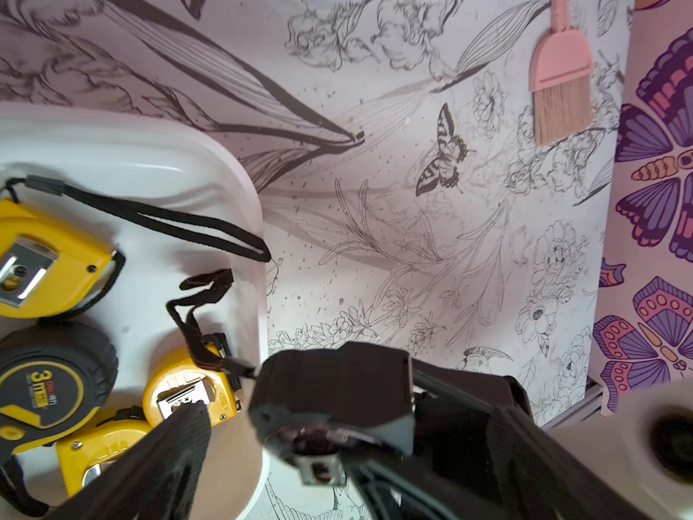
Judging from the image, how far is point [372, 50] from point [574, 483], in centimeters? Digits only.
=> 28.0
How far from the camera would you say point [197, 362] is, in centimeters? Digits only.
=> 19.5
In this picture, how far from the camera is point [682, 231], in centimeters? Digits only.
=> 43.2
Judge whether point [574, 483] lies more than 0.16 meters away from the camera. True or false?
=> False.
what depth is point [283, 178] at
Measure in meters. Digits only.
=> 0.238
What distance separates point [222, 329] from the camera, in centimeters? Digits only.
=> 24.0
